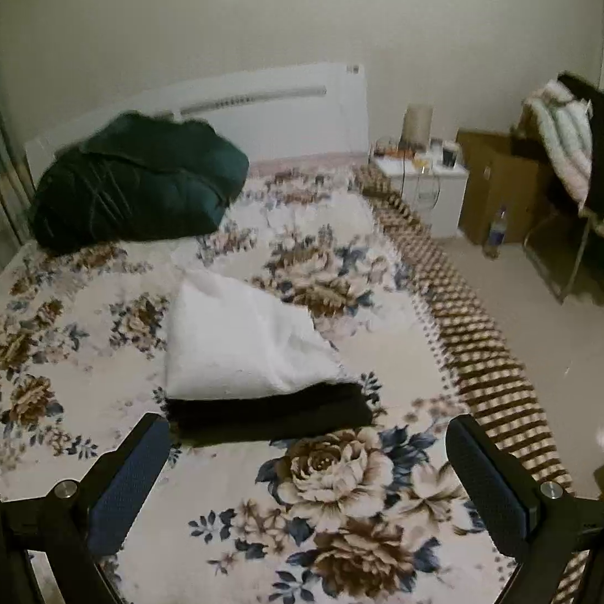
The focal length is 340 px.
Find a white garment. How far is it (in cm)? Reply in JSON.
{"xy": [234, 342], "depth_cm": 56.5}
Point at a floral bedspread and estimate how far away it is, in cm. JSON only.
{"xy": [310, 548], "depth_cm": 41.5}
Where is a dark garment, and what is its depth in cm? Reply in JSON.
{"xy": [145, 178], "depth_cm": 99.0}
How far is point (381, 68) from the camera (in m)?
1.254
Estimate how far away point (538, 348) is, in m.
1.249
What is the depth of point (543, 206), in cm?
145.7
